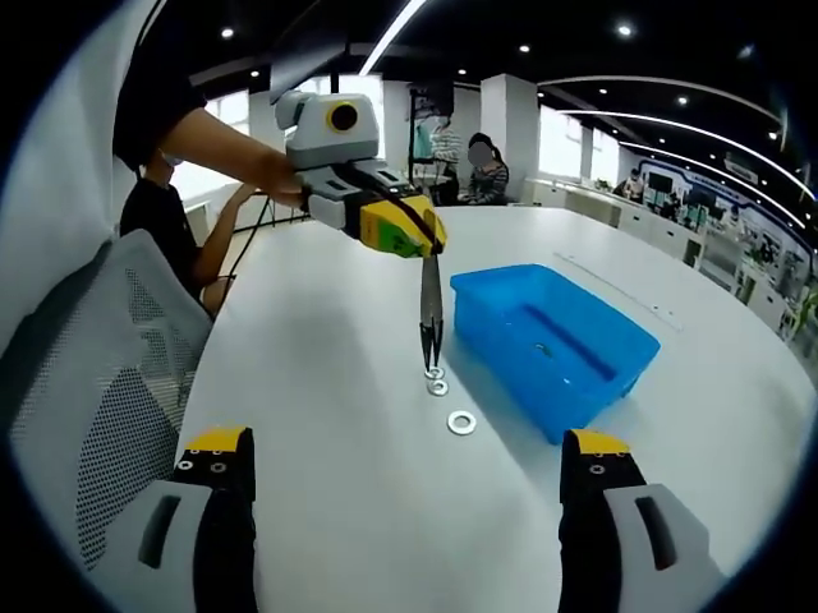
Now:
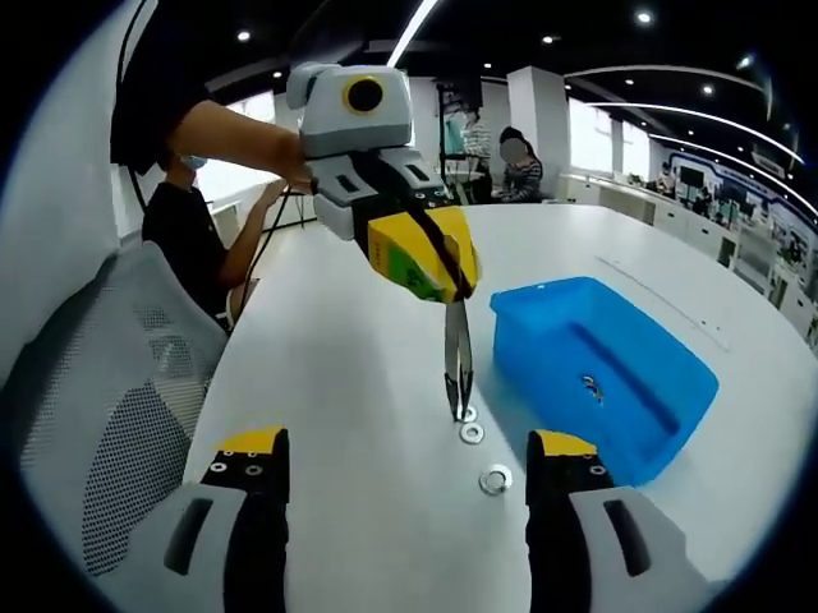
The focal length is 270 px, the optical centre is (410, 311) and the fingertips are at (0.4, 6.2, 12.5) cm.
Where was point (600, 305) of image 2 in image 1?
[551, 289]
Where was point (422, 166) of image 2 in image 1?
[391, 172]
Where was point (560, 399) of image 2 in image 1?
[517, 361]
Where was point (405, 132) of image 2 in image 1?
[375, 146]
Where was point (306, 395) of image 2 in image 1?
[288, 370]
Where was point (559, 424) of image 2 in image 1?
[518, 382]
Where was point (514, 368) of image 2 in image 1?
[474, 336]
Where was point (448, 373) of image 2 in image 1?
[423, 322]
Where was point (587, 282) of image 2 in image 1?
[537, 269]
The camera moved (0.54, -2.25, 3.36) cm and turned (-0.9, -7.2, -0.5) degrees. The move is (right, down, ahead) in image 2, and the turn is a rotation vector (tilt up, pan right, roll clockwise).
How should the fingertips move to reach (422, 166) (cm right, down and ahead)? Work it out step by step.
In image 1: (391, 172)
Lens distortion: small
Without the rotation = (391, 172) rotated by (0.9, 7.2, 0.5) degrees = (426, 167)
Disparity in x = 426 - 422 = 4 px, too small to triangulate
Depth ≈ 15.8 cm
Right of the camera ≈ 0.8 cm
Down from the camera ≈ -9.5 cm
Offset = (right, down, depth) - fingertips = (0.8, -9.5, 15.8) - (0.4, 6.2, 12.5) = (0.4, -15.7, 3.3) cm
Would closing now pinch that exact spot? no
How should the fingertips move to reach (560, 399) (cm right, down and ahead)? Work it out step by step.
In image 1: (517, 361)
Lens distortion: too large to triangulate
Depth ≈ 13.3 cm
Right of the camera ≈ 8.6 cm
Down from the camera ≈ 5.1 cm
Offset = (right, down, depth) - fingertips = (8.6, 5.1, 13.3) - (0.4, 6.2, 12.5) = (8.2, -1.1, 0.8) cm
Would closing now pinch that exact spot? no
